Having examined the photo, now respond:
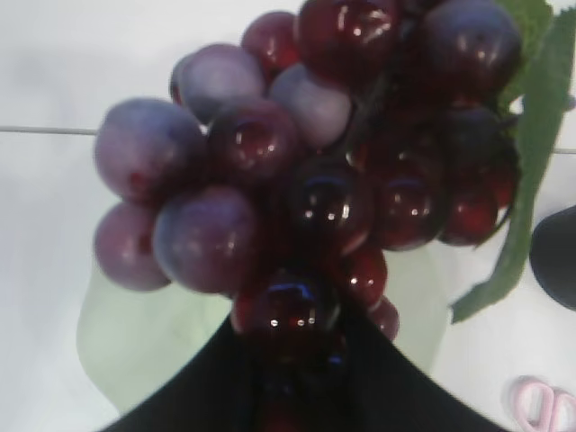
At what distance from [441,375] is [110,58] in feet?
1.15

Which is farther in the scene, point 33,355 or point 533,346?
point 533,346

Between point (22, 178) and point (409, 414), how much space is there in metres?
0.34

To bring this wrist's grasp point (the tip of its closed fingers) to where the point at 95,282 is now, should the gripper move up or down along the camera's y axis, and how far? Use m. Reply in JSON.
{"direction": "down", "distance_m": 0.023}

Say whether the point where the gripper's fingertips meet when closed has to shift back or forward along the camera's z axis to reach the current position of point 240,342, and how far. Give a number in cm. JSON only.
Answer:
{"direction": "back", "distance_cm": 3.3}

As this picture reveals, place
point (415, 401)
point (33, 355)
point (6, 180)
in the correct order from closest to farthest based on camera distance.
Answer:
point (415, 401) → point (33, 355) → point (6, 180)

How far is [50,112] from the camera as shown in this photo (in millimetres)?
341

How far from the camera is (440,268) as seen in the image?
33.8cm

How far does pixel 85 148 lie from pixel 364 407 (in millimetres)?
322

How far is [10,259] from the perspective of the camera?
1.002 feet

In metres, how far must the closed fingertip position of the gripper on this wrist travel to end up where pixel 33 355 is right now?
0.25

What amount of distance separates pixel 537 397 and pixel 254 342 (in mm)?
316

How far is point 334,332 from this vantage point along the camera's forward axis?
3.65 inches

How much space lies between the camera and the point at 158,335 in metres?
0.29

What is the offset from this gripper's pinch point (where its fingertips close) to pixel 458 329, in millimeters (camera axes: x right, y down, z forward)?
(122, 62, 207)

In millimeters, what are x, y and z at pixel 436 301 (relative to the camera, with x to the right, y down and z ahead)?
(110, 75, 331)

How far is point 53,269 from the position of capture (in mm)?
307

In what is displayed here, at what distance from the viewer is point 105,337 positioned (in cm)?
29.2

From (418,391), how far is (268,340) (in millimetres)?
29

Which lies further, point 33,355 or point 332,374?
point 33,355

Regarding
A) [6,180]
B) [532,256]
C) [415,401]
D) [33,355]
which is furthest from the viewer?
[532,256]

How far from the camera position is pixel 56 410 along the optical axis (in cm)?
28.1

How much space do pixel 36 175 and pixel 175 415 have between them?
0.31m

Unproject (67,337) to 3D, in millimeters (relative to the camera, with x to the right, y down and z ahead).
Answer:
(-146, 89, 295)

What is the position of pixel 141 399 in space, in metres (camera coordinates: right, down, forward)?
(-0.093, 0.125, 0.282)

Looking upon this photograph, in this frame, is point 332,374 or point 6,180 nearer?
point 332,374

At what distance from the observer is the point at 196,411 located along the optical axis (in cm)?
6.5
